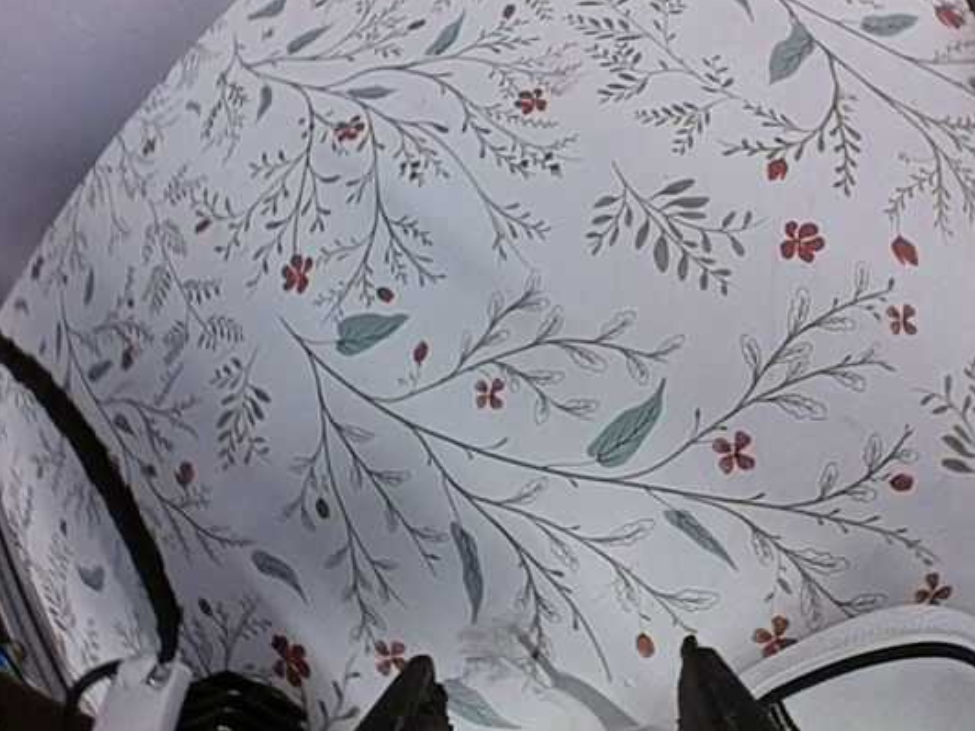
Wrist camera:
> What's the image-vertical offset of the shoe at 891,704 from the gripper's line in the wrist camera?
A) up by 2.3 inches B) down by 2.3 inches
B)
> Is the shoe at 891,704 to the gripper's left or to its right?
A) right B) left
A)
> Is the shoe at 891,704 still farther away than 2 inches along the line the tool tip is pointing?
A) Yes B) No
B)
